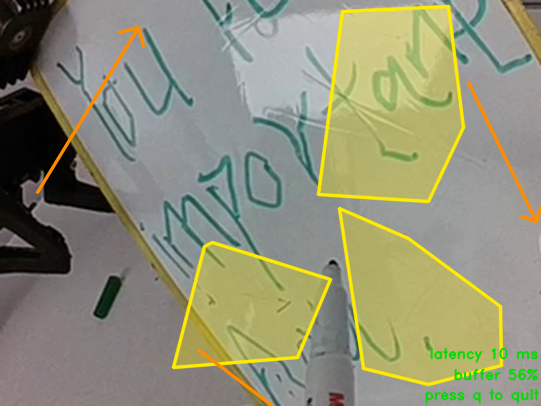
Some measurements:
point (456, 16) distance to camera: 181 millimeters.
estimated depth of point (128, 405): 417 millimeters.
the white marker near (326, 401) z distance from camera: 105 millimeters.
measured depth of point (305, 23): 203 millimeters.
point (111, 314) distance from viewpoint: 499 millimeters.
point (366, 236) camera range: 228 millimeters.
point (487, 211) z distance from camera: 203 millimeters.
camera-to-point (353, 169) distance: 218 millimeters.
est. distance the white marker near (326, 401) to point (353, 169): 127 millimeters.
